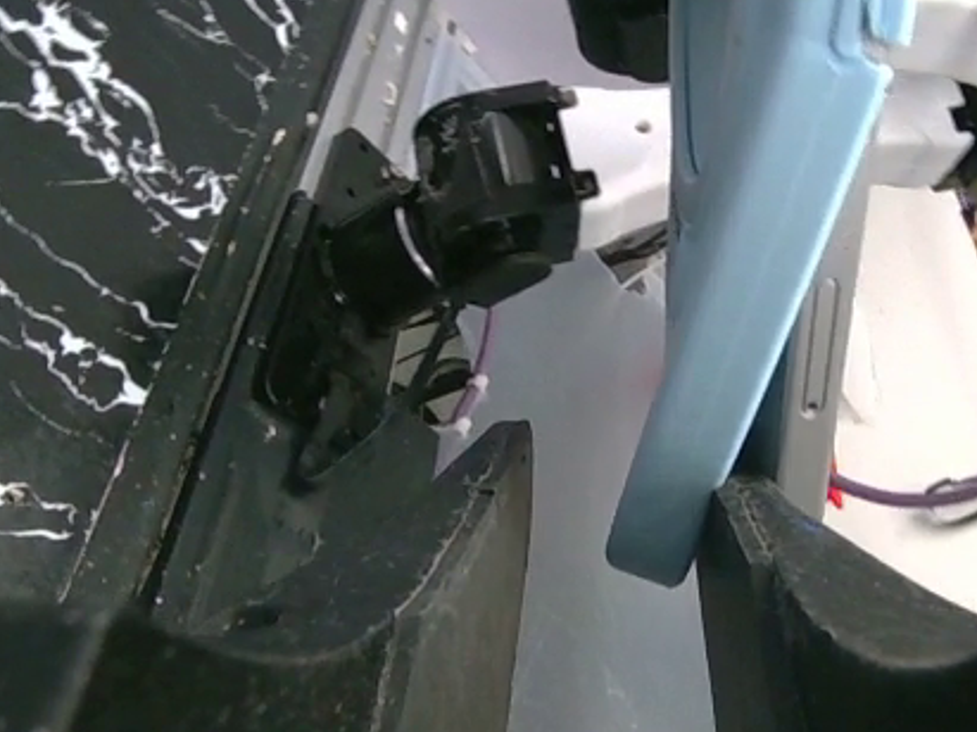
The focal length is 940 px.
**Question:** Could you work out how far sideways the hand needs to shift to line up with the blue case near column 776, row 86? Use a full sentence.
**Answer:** Taken left-right from the claw, the blue case near column 776, row 86 is located 1.8 centimeters to the right.

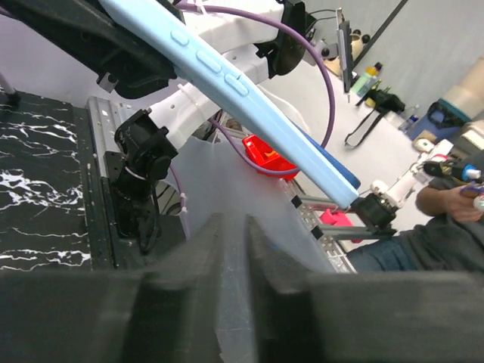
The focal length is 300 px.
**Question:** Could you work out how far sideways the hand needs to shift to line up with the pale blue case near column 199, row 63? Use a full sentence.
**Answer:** Taken left-right from the claw, the pale blue case near column 199, row 63 is located 1.3 centimeters to the left.

